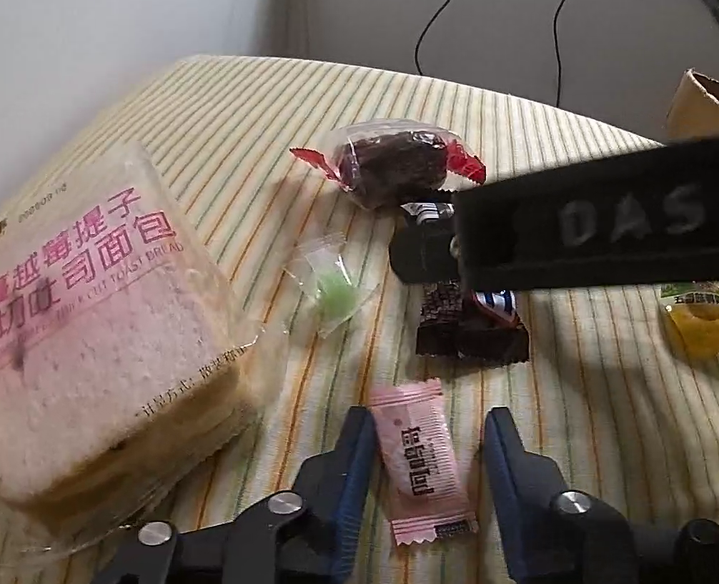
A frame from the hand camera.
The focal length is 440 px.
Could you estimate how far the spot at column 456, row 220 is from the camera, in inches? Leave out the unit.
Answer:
2.7
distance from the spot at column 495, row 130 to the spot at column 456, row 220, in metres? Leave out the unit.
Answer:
0.214
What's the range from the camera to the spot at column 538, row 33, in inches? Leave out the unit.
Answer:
19.2
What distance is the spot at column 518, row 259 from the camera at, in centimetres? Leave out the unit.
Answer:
6.1
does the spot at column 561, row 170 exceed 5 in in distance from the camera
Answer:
no
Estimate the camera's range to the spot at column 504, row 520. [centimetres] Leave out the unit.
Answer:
7.7
